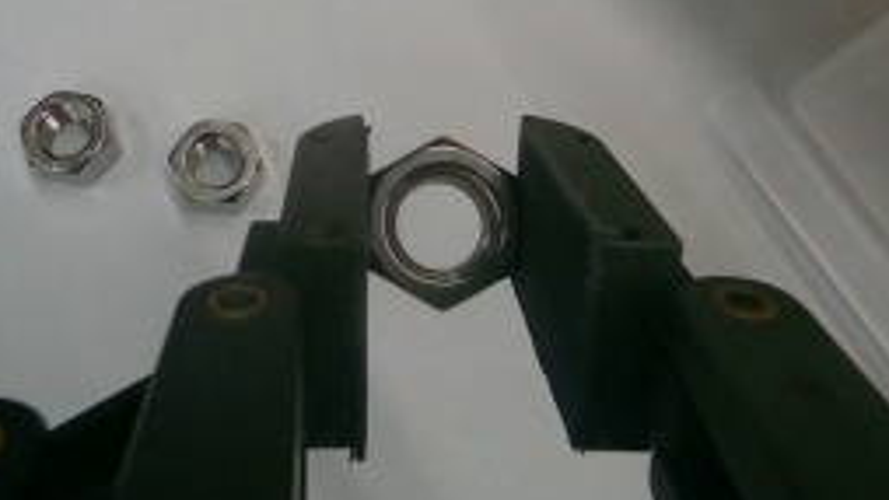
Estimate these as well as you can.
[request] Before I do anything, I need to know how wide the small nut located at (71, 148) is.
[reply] 23 millimeters
